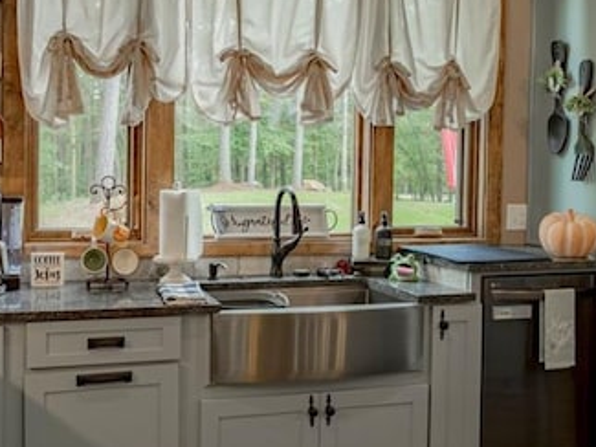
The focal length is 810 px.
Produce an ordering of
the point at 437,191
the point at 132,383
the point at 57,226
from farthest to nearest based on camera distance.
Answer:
the point at 437,191, the point at 57,226, the point at 132,383

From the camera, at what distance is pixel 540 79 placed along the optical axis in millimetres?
3862

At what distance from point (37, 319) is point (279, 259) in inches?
43.7

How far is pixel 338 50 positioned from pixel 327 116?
0.30 metres

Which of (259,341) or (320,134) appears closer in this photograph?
(259,341)

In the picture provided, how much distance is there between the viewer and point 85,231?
3.31 m

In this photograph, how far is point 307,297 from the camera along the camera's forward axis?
3.42 meters

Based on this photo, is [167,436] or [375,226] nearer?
[167,436]

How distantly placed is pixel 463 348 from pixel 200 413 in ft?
3.51

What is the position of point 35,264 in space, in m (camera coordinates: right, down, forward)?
(-1.00, 0.16, 3.06)

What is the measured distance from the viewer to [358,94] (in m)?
3.57

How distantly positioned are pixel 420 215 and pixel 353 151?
18.0 inches

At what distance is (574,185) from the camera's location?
3692 millimetres

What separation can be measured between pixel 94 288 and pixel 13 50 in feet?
3.29

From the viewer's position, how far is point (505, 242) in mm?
3937

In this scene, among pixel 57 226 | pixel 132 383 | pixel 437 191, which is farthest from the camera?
pixel 437 191

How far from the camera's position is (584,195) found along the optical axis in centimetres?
364

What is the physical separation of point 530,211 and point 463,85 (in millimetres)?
725

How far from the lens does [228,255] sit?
350cm

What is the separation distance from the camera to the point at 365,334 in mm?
3006

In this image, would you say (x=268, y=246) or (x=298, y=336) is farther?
(x=268, y=246)

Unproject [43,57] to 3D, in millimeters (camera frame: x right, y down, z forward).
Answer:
(-1009, -656, 3119)

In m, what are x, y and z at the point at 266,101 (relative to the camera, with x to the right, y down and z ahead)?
(-0.14, -0.54, 3.55)
